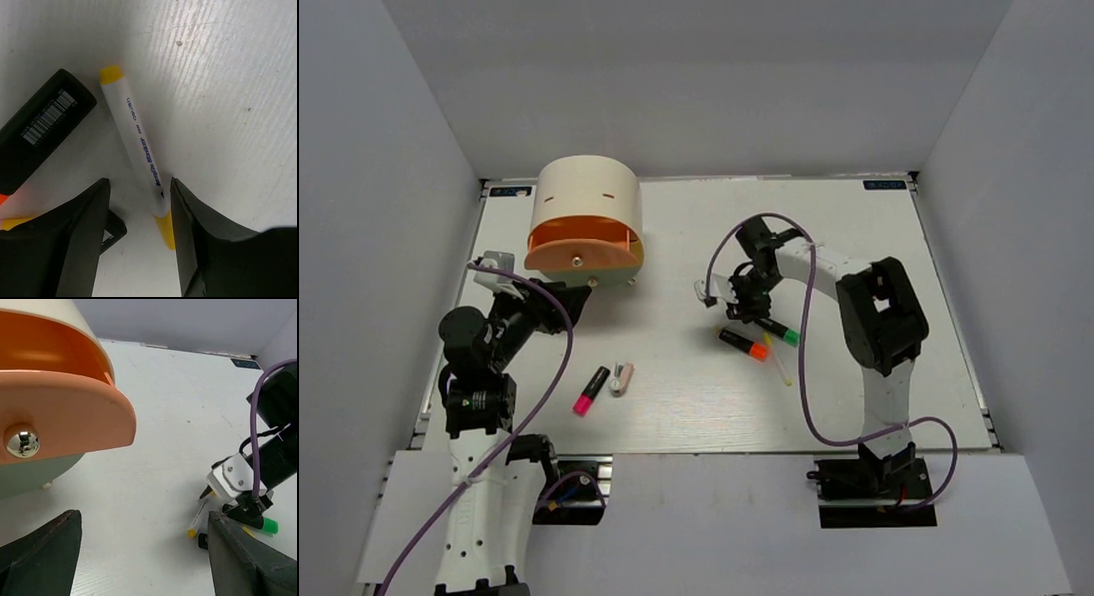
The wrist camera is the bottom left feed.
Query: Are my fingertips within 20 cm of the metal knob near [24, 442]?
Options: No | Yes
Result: Yes
